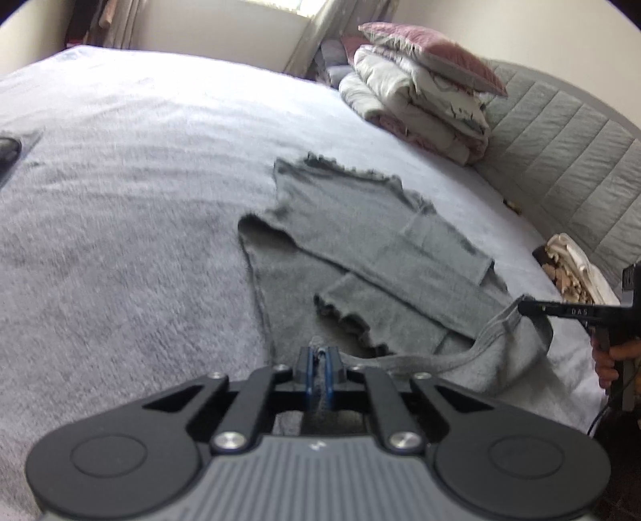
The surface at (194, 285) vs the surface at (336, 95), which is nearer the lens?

surface at (194, 285)

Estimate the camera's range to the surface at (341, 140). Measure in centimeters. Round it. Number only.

63

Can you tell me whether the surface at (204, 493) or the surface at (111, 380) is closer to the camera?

surface at (204, 493)

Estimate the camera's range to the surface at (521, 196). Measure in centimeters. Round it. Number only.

93

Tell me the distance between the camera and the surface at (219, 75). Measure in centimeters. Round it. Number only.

82

